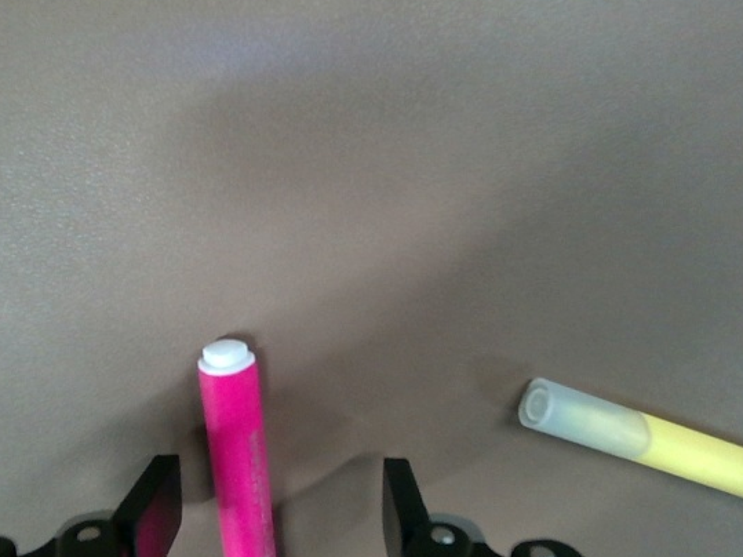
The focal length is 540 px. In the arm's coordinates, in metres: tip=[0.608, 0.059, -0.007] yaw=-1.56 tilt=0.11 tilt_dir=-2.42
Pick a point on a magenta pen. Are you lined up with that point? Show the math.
Magenta pen: pixel (237, 480)
Where the gripper would land: (285, 484)
Offset right in the image ≈ -0.013 m
Offset up in the image ≈ 0.011 m
Image right, in the arm's axes = (cos(yaw), sin(yaw)) = (cos(-1.56), sin(-1.56)) = (0.011, -1.000)
Image up, in the arm's axes = (-sin(yaw), cos(yaw)) = (1.000, 0.011)
Move = offset right × image right + offset up × image up = -0.013 × (0.011, -1.000) + 0.011 × (1.000, 0.011) = (0.011, 0.013) m
New position = tip + move = (0.608, 0.059) + (0.011, 0.013) = (0.619, 0.072) m
Distance to move = √(0.011² + 0.013²) = 0.017 m
Lined up (within 0.02 m)? 0.017 < 0.02, so yes
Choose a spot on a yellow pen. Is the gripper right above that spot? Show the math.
Yellow pen: pixel (648, 441)
Where the gripper would land: (285, 484)
Offset right in the image ≈ 0.112 m
Offset up in the image ≈ 0.012 m
Image right, in the arm's axes = (cos(yaw), sin(yaw)) = (cos(-1.56), sin(-1.56)) = (0.011, -1.000)
Image up, in the arm's axes = (-sin(yaw), cos(yaw)) = (1.000, 0.011)
Move = offset right × image right + offset up × image up = 0.112 × (0.011, -1.000) + 0.012 × (1.000, 0.011) = (0.013, -0.112) m
New position = tip + move = (0.608, 0.059) + (0.013, -0.112) = (0.621, -0.053) m
Distance to move = √(0.013² + (-0.112)²) = 0.113 m
Lined up (within 0.02 m)? 0.113 ≥ 0.02, so no
